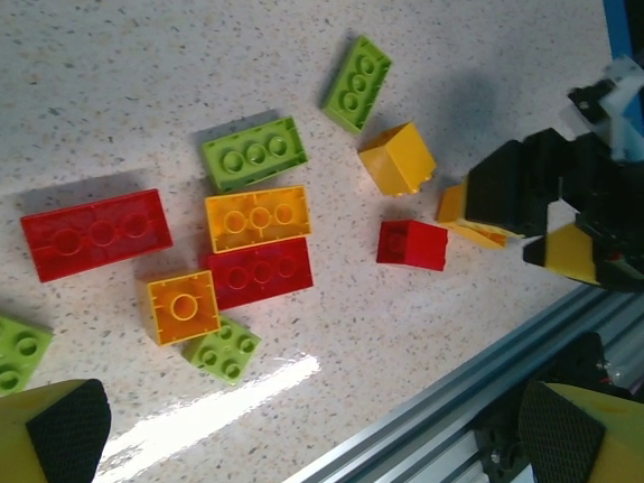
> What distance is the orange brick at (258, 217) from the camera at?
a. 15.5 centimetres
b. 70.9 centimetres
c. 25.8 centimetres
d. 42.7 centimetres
c
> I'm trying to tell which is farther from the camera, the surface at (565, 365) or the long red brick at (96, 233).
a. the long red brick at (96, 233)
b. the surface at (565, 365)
b
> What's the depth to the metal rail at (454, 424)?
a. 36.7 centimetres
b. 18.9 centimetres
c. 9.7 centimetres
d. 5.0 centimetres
a
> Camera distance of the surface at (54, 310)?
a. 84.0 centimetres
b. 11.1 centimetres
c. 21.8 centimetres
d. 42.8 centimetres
c
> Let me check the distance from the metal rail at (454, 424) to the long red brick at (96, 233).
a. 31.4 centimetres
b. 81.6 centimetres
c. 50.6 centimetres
a
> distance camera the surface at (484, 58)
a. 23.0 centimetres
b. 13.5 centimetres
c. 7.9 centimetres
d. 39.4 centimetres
d
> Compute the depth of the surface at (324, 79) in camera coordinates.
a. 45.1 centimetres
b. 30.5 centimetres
b
